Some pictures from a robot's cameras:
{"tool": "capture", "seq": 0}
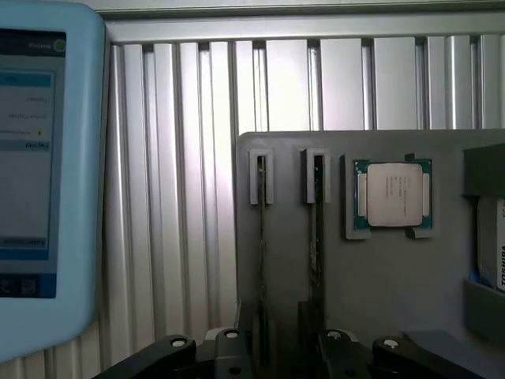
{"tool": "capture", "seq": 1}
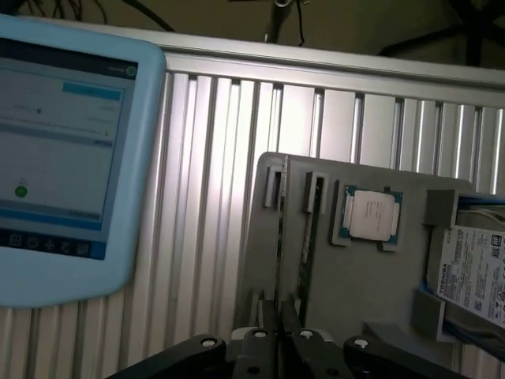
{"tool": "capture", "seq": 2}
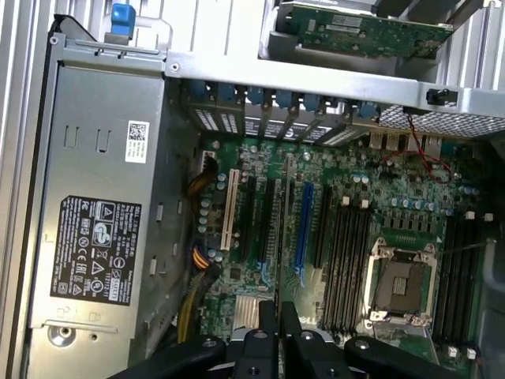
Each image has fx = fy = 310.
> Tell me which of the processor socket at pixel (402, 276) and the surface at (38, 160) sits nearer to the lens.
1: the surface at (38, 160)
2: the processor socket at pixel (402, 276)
1: the surface at (38, 160)
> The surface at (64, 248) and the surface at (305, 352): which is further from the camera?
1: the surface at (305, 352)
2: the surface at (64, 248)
2: the surface at (64, 248)
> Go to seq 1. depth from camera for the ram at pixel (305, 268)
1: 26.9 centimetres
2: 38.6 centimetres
1: 26.9 centimetres
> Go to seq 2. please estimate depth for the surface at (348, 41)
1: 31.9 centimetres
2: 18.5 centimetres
1: 31.9 centimetres
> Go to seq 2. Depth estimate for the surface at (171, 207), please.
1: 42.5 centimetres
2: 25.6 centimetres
2: 25.6 centimetres
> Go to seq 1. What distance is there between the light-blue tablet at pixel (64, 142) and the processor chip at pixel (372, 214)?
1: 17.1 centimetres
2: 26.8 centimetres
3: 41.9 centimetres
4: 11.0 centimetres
2: 26.8 centimetres
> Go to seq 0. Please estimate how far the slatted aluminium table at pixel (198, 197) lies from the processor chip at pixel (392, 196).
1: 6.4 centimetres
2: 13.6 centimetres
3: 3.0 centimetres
2: 13.6 centimetres
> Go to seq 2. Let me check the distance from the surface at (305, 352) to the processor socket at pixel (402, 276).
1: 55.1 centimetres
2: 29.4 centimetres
2: 29.4 centimetres
